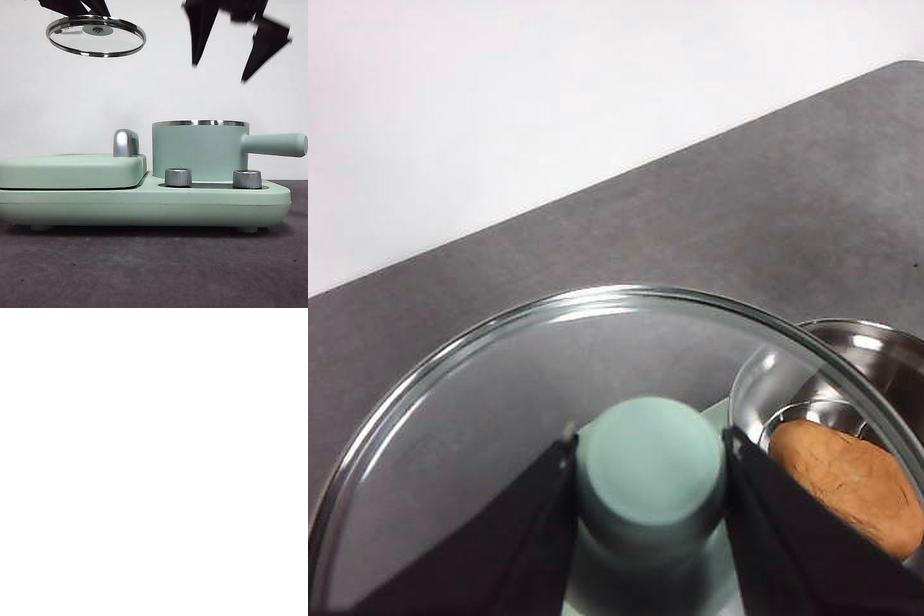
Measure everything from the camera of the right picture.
In the real scene, the spot at (478, 172) and the spot at (514, 318) are separated by 0.417 m, point to point.
The distance between the camera and the spot at (330, 551) comes out to 0.141 m.
Going straight from the spot at (634, 189) to the spot at (714, 561) covers 0.571 m.
The camera is separated from the spot at (714, 561) by 0.116 m.
When the spot at (478, 172) and the spot at (352, 475) are compared by camera distance, the farther is the spot at (478, 172).
Comparing the spot at (634, 189) with the spot at (503, 479), the nearer to the camera is the spot at (503, 479).
Along the camera's viewing axis, the spot at (514, 318) is 0.183 m out.
